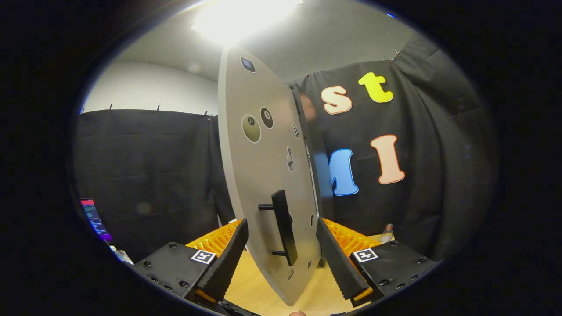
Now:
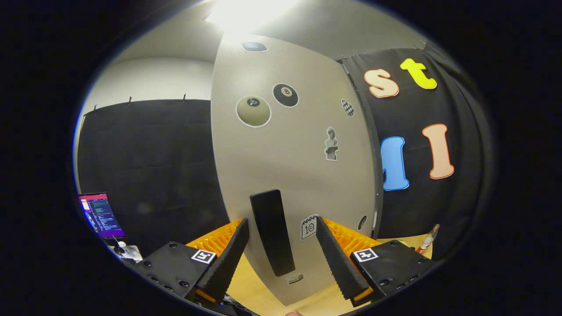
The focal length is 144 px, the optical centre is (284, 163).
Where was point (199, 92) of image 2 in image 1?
[170, 104]
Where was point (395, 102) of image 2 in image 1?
[347, 117]
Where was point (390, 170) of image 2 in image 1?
[340, 178]
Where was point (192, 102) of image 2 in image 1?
[164, 113]
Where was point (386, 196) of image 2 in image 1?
[336, 201]
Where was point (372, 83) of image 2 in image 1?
[327, 100]
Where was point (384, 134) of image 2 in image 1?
[333, 148]
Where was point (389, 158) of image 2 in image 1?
[338, 168]
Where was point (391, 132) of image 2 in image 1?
[340, 145]
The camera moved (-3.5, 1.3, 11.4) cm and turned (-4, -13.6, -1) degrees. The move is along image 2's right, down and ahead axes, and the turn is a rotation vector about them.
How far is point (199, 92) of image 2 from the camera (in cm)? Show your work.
Match in image 1: (170, 104)
Lens distortion: too large to triangulate
Depth ~ 113.4 cm
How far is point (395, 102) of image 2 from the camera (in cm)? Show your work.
Match in image 1: (347, 117)
Lens distortion: too large to triangulate
Depth ~ 48.8 cm
